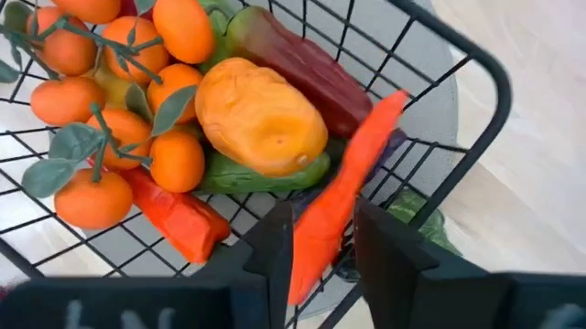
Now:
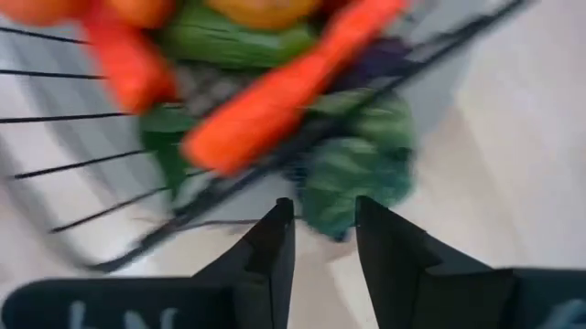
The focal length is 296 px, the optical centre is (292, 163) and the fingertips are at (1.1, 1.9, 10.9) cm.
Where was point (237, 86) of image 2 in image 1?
[271, 198]
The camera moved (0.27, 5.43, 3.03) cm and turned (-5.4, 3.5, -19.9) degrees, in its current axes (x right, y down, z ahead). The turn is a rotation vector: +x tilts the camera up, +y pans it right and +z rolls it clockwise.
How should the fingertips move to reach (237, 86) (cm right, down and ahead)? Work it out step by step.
Match in image 1: (271, 198)
Lens distortion: small
With the camera's turn undone = (271, 198) rotated by (5.4, -3.5, 19.9) degrees = (247, 158)
Disparity in y = 158 - 86 = 72 px
Pixels from centre = 158 - 163 = -5 px
Depth = (focal length * move down - pixels from centre * move ahead) / disparity = (296 * 5.43 - (-5) * 3.03) / 72 = (1607.28 - (-15.15)) / 72 = 1622.43 / 72 = 22.5 cm
Right of the camera = (x - centre x) * depth / focal length = (237 - 292) * 22.5 / 296 = -4.2 cm
Down from the camera = (y - centre y) * depth / focal length = (86 - 163) * 22.5 / 296 = -5.9 cm
Offset = (right, down, depth) - fingertips = (-4.2, -5.9, 22.5) - (1.1, 1.9, 10.9) = (-5.3, -7.8, 11.6) cm
Is that point where the fingertips would close? no
